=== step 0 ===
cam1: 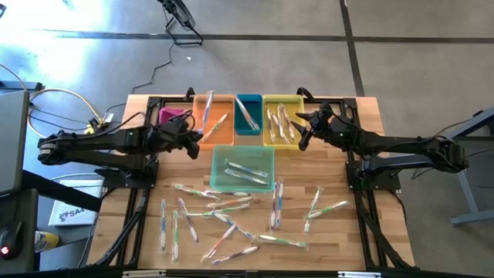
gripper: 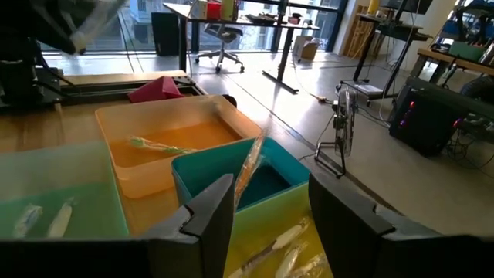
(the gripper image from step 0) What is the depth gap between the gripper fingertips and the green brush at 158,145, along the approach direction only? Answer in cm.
33.5
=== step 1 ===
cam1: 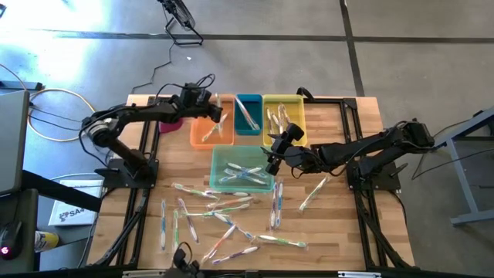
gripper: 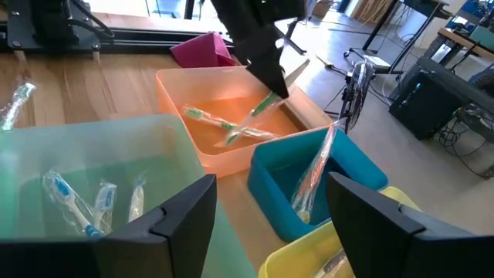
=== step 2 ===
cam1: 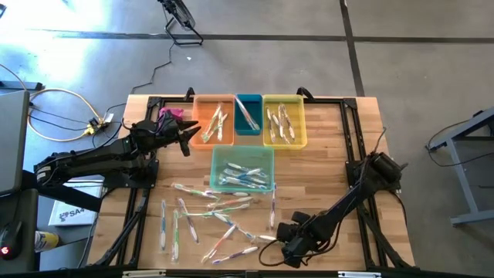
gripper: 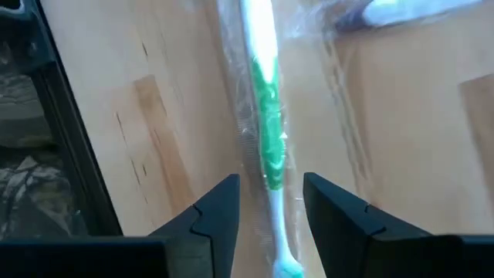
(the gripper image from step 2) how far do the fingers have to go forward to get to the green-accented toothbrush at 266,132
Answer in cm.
0.5
